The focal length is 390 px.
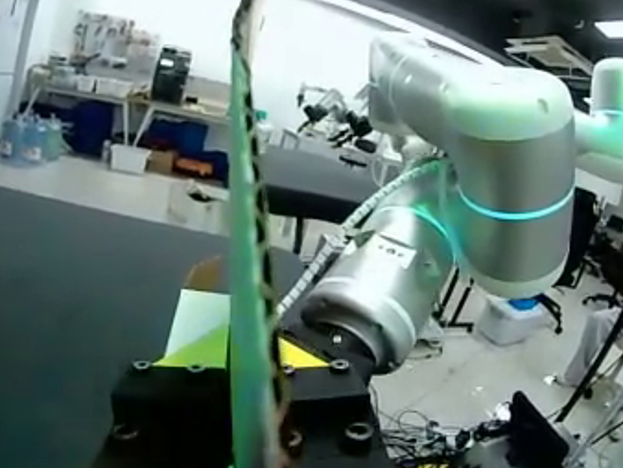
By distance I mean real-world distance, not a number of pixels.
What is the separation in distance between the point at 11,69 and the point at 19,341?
14.868 feet

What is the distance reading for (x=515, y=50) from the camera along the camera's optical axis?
4.16 metres

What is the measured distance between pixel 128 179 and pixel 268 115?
197.5cm

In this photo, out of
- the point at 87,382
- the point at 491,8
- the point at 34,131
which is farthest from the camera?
the point at 491,8

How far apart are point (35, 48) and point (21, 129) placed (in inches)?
56.88

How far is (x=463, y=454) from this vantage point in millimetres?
978

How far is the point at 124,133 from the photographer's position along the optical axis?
3887 mm

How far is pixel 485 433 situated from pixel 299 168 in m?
1.44

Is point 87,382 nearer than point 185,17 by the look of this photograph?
Yes

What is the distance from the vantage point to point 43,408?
239 millimetres

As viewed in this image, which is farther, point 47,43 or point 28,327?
point 47,43

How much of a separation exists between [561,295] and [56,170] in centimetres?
531.8

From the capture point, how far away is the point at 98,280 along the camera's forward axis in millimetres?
447

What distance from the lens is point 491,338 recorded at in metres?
2.30

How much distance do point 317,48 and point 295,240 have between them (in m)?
3.85

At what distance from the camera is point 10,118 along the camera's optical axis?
281.8 centimetres

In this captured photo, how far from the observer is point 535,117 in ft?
0.79

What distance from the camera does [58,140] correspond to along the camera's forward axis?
10.368 feet

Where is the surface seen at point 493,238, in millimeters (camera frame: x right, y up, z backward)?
(152, -7, -300)

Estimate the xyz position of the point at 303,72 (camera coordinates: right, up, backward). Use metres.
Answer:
(-0.061, 2.012, -4.594)

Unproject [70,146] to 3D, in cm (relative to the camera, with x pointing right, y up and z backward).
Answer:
(-267.5, 94.4, -367.8)

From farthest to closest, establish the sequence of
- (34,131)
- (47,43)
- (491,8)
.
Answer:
(491,8), (47,43), (34,131)

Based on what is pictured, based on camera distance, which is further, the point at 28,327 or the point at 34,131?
the point at 34,131
